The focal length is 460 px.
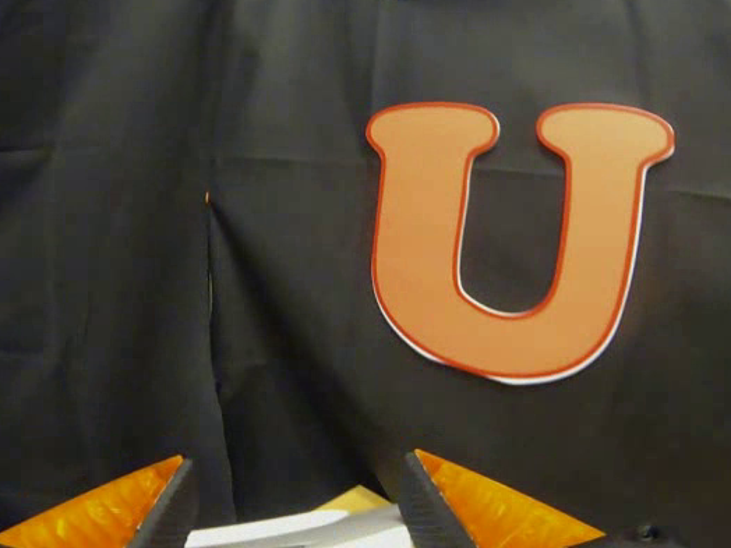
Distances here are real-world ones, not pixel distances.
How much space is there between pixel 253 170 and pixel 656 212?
0.472 m

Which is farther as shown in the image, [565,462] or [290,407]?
[290,407]

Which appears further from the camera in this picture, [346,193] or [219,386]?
[219,386]

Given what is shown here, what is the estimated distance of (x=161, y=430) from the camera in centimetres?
62.8

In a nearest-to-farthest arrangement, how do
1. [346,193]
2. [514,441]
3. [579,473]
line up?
[579,473] → [514,441] → [346,193]

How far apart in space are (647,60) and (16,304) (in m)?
0.824

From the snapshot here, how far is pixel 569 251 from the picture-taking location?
36.0 cm

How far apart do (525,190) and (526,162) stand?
0.029 m

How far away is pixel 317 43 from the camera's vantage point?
50.0 cm

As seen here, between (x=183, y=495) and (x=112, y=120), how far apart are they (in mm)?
585

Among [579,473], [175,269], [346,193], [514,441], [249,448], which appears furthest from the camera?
[249,448]

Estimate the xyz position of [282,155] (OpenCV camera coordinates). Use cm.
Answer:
(-10.1, -16.9, 53.3)

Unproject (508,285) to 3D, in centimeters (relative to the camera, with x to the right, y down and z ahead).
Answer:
(13.2, 1.1, 39.6)

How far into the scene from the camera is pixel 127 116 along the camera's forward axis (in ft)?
1.707

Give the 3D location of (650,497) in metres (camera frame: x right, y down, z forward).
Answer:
(0.273, 0.226, 0.300)

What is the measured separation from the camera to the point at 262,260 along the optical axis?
0.567 m

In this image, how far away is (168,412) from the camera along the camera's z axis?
630 mm

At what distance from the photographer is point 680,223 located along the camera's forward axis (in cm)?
29.8

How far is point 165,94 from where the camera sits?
54.0 cm

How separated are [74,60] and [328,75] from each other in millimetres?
365

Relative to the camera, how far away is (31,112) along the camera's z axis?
44.7 centimetres

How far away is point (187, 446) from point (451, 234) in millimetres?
576

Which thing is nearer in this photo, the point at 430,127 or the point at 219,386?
the point at 430,127
